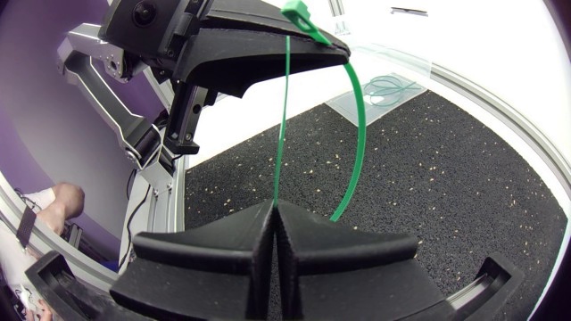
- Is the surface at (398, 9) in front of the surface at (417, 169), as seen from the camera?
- no
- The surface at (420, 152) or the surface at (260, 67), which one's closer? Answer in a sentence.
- The surface at (260, 67) is nearer.
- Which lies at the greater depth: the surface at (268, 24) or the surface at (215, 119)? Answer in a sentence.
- I'd go with the surface at (215, 119).
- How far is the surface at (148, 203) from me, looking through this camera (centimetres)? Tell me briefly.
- Approximately 41.2 cm.
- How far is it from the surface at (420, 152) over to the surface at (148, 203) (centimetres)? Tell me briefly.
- Around 57.6 cm.
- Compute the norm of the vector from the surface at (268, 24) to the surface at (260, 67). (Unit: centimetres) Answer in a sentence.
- I'd say 3.2 cm.
